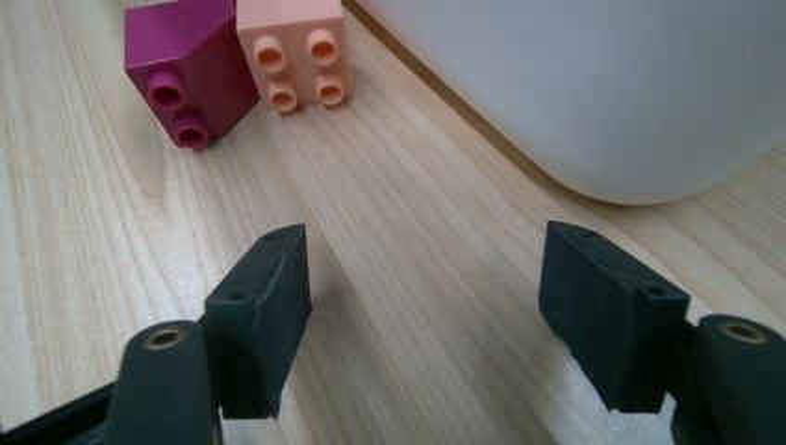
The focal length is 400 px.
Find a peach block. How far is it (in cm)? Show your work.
Position in the image: (295, 50)
Edges: (246, 58), (348, 48)
Apparent size = √((348 − 246)² + (58 − 48)²) = 102 px
Real size ≈ 3.1 cm
Depth = focal length × real size / apparent size = 400 × 3.1 / 102 = 12.2 cm
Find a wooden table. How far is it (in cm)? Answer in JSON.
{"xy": [418, 214], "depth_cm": 12.1}
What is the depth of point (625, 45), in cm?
8.0
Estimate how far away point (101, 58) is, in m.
0.159
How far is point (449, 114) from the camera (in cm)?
14.3
